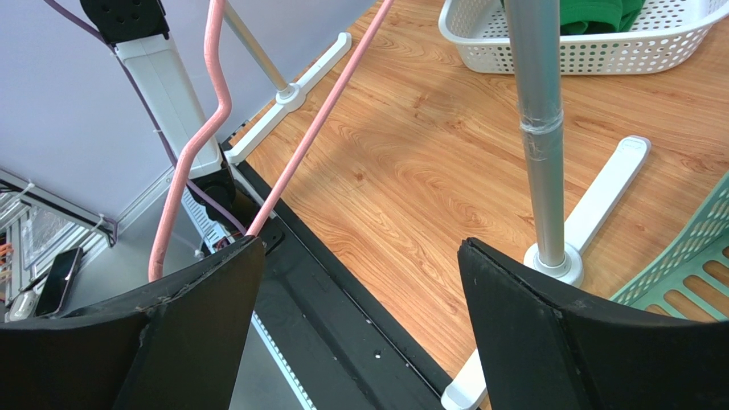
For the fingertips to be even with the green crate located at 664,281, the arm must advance 88 mm.
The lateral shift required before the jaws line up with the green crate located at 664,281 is 301 mm to the right.
